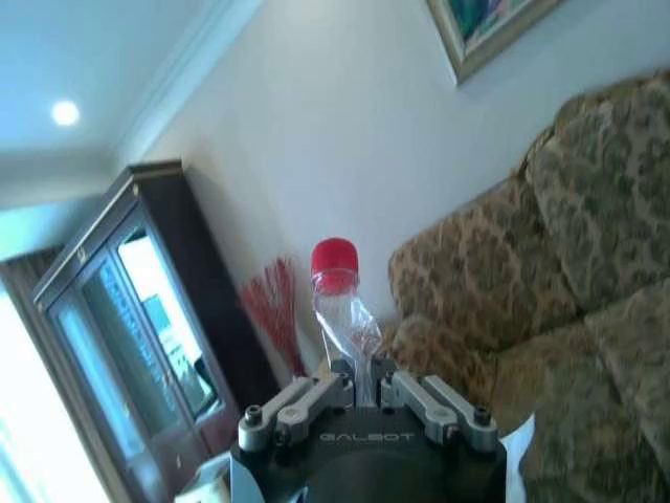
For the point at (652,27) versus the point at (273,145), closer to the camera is the point at (652,27).
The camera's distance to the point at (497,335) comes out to 152 centimeters.
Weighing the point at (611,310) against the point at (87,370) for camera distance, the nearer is the point at (611,310).
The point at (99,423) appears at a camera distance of 296 centimeters.
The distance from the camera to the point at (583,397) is 105 centimeters.
